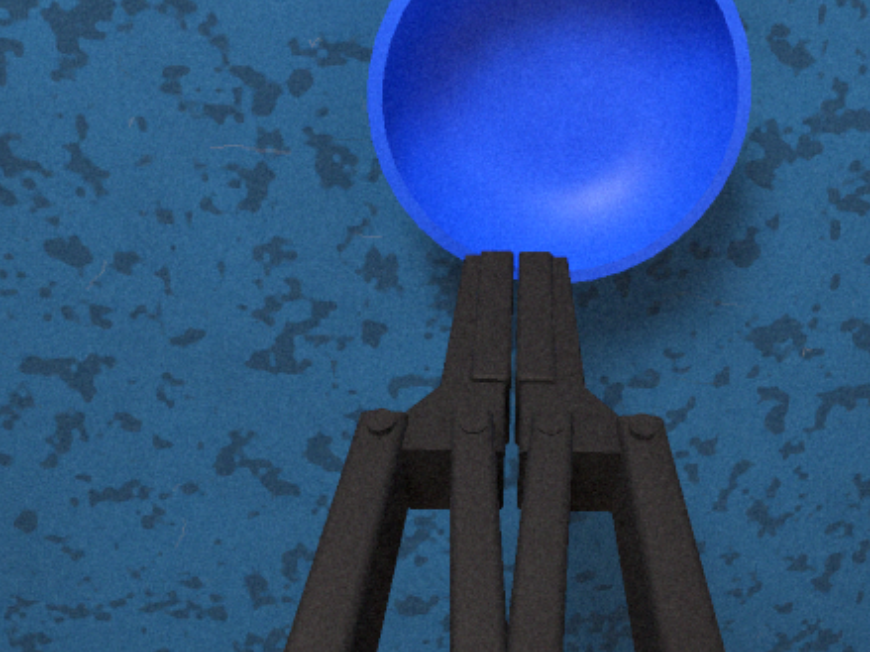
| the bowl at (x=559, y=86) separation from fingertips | 5.0 centimeters |
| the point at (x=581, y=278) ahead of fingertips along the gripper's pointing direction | 1.0 centimeters |
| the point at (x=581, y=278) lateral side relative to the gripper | right |
